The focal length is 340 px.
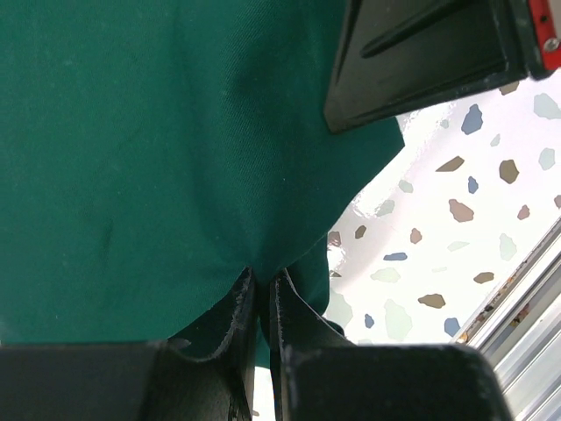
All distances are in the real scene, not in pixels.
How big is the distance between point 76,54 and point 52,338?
157 mm

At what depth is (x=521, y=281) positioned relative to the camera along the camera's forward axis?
24.0cm

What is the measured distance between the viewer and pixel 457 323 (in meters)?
0.248

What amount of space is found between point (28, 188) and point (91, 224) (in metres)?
0.038

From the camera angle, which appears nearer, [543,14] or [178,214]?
[543,14]

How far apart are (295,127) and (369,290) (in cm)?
15.0

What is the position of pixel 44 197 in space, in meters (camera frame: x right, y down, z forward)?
(-0.129, -0.008, 0.180)

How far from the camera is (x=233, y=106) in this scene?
0.136 meters

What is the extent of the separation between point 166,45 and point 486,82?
137mm

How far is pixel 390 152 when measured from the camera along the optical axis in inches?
6.65

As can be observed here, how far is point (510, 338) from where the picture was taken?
0.249 metres

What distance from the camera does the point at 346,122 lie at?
0.136 metres

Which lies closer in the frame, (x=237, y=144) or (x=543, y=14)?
(x=543, y=14)

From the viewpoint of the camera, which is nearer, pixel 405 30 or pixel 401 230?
pixel 405 30

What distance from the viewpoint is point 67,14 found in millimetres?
164

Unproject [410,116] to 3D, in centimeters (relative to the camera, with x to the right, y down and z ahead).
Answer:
(8.1, -6.3, 22.0)

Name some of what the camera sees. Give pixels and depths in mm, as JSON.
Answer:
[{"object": "drape", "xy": [158, 158], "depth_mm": 171}]

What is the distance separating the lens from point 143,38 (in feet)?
0.526
